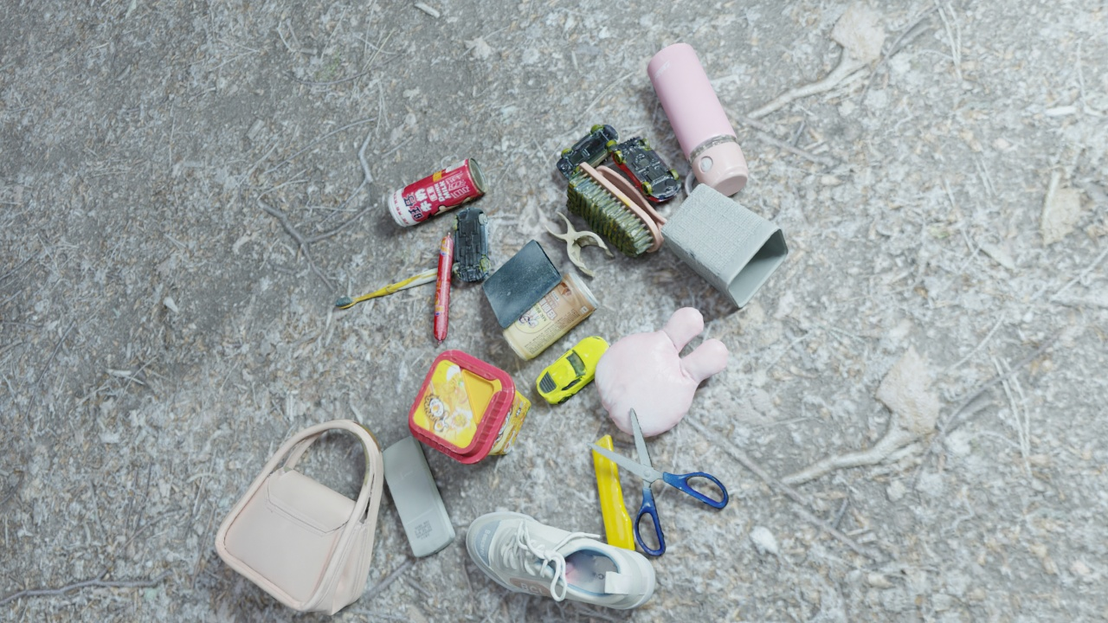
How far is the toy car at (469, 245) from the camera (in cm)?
107.7
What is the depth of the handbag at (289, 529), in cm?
103.3
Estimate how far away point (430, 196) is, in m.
1.079
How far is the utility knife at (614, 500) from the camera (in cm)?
93.0
